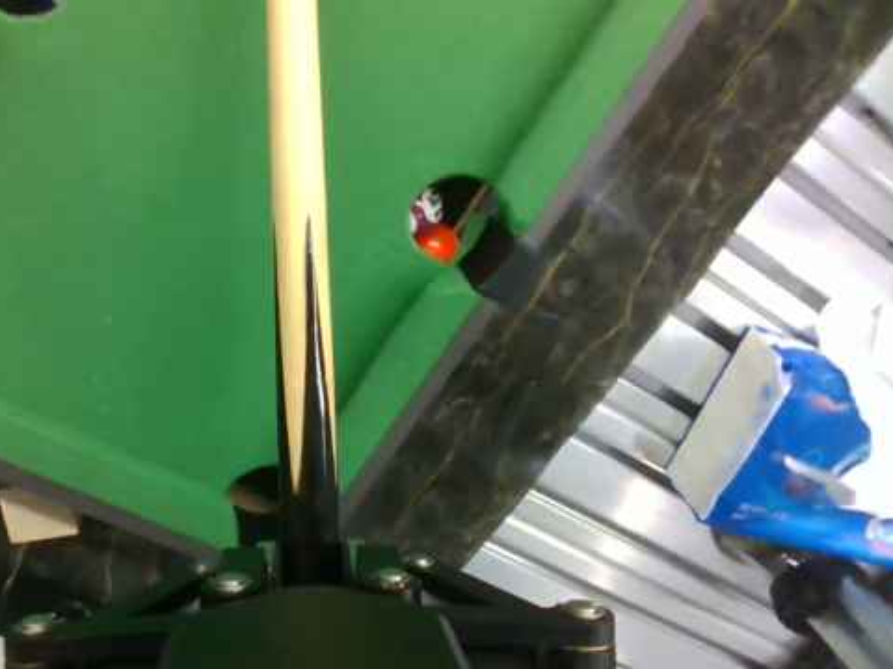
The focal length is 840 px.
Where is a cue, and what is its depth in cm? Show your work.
Position in the image: (309, 549)
Edge pixels: (275, 292), (327, 291)
Size in pixels = sqrt((327 - 275)^2 + (292 - 291)^2) = 52 px
Actual size ≈ 1.0 cm
Depth = focal length * actual size / size in pixels = 840 * 1.0 / 52 = 16.2 cm
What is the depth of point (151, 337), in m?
0.322
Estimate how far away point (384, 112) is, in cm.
29.8
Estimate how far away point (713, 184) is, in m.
0.384
